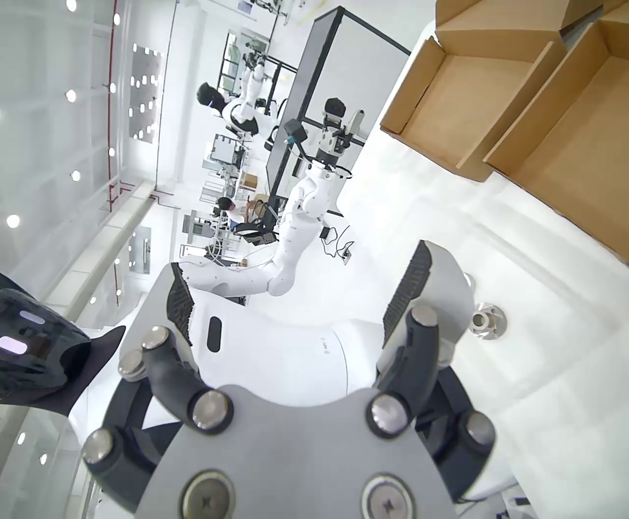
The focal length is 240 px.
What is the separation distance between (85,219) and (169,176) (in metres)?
1.65

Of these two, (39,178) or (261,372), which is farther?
(39,178)

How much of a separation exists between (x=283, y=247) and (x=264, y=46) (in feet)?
15.29

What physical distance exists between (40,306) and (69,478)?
18.234 ft

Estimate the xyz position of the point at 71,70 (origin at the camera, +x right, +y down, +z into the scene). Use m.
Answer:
(-3.175, -2.552, 2.988)

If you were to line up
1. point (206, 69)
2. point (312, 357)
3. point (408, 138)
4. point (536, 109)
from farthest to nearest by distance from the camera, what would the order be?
point (206, 69) > point (408, 138) > point (312, 357) > point (536, 109)

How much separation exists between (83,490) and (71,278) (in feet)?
10.98

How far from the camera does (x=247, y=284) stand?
661 millimetres

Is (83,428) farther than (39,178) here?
No

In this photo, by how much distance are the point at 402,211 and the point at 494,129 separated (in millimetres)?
262

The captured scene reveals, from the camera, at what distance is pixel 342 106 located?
0.57 metres

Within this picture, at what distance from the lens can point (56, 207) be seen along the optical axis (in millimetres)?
3502

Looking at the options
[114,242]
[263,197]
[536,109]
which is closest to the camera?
[536,109]

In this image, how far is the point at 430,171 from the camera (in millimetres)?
514

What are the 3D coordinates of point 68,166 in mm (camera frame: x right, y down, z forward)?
(-3607, -1345, 3514)

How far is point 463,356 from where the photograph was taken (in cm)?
37.3

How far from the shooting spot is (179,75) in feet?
12.78

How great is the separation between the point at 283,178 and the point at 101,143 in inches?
192.19

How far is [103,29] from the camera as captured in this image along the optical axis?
3230mm

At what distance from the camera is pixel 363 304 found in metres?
1.77

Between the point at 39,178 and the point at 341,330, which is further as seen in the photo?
the point at 39,178

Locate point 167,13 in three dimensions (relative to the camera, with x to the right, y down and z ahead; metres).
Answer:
(-2.050, -3.754, 3.379)

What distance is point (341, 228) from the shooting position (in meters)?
2.26
